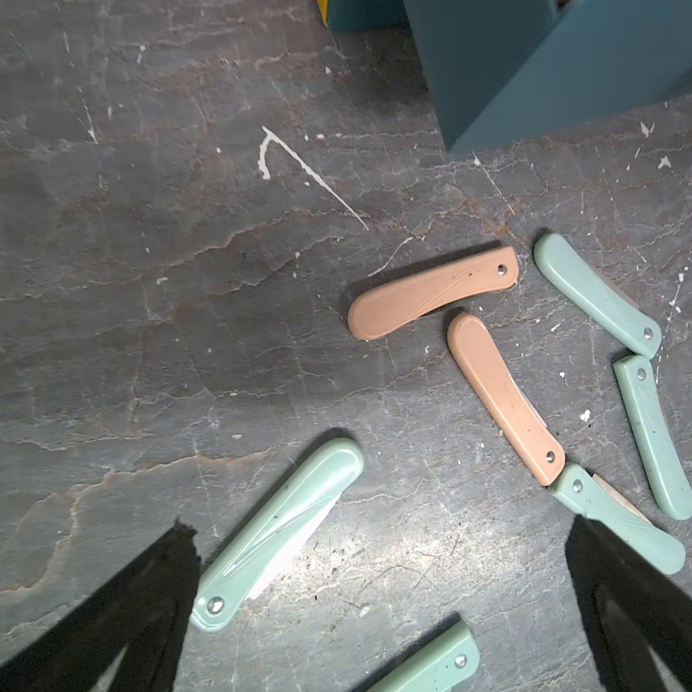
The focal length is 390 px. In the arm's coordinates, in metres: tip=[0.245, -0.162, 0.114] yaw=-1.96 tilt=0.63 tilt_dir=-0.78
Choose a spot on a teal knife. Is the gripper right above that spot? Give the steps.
Teal knife: at (266, 546)
Spot straight below the gripper: (335, 468)
Offset right in the picture ≈ -0.031 m
Offset up in the picture ≈ -0.031 m
Picture right, in the arm's axes = (cos(yaw), sin(yaw)) = (cos(-1.96), sin(-1.96)) = (-0.379, -0.925)
Picture up, in the arm's axes = (-sin(yaw), cos(yaw)) = (0.925, -0.379)
Move = offset right × picture right + offset up × picture up = -0.031 × (-0.379, -0.925) + (-0.031) × (0.925, -0.379) = (-0.017, 0.040) m
Target = tip + move = (0.245, -0.162) + (-0.017, 0.040) = (0.228, -0.122) m
Length of the move = √((-0.017)² + 0.040²) = 0.043 m
Lined up (within 0.02 m)? 0.043 ≥ 0.02, so no
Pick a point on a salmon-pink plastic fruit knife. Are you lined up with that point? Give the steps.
Salmon-pink plastic fruit knife: at (412, 296)
Spot straight below the gripper: (335, 468)
Offset right in the picture ≈ 0.039 m
Offset up in the picture ≈ 0.077 m
Picture right, in the arm's axes = (cos(yaw), sin(yaw)) = (cos(-1.96), sin(-1.96)) = (-0.379, -0.925)
Picture up, in the arm's axes = (-sin(yaw), cos(yaw)) = (0.925, -0.379)
Move = offset right × picture right + offset up × picture up = 0.039 × (-0.379, -0.925) + 0.077 × (0.925, -0.379) = (0.056, -0.065) m
Target = tip + move = (0.245, -0.162) + (0.056, -0.065) = (0.301, -0.227) m
Length of the move = √(0.056² + (-0.065)²) = 0.086 m
Lined up (within 0.02 m)? 0.086 ≥ 0.02, so no
